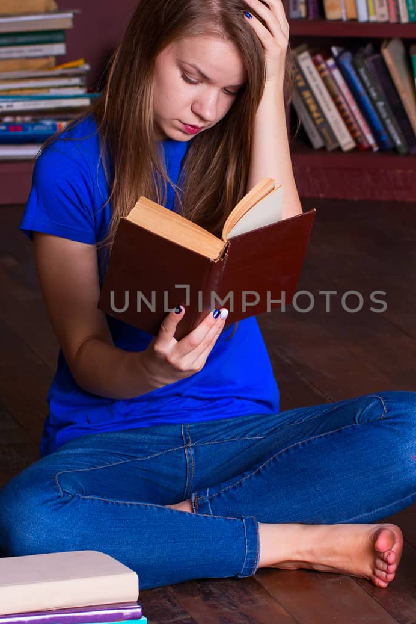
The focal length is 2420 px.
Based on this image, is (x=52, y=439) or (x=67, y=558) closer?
(x=67, y=558)

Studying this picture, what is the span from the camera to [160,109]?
3154mm

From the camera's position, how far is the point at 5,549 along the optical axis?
3.03m

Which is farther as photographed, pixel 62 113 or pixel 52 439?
pixel 62 113

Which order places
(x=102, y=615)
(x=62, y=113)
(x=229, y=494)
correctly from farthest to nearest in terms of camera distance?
(x=62, y=113)
(x=229, y=494)
(x=102, y=615)

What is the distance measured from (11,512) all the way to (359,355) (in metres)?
2.00

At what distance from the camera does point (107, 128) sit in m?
3.25

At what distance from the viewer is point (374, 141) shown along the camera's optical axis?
714 cm

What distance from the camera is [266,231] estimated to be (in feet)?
9.17

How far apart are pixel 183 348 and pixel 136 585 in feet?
0.94

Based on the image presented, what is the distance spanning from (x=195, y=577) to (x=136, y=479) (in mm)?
150

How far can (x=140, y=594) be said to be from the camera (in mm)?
3141

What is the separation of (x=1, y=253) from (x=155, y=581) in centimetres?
310

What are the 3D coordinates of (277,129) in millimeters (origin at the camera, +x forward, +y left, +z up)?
(3317, -95, 250)

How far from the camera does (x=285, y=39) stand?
3215 mm

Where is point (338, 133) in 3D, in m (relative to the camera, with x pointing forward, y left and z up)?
(7.14, -0.39, 0.53)

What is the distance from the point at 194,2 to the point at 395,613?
2.68ft

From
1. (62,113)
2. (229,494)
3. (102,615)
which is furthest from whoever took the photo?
(62,113)

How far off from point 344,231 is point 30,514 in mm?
3644

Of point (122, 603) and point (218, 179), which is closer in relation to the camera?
point (122, 603)

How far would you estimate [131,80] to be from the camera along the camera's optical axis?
10.4 ft

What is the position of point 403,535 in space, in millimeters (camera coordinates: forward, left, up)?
(3425, -277, -317)

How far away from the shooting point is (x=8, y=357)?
4.89 m
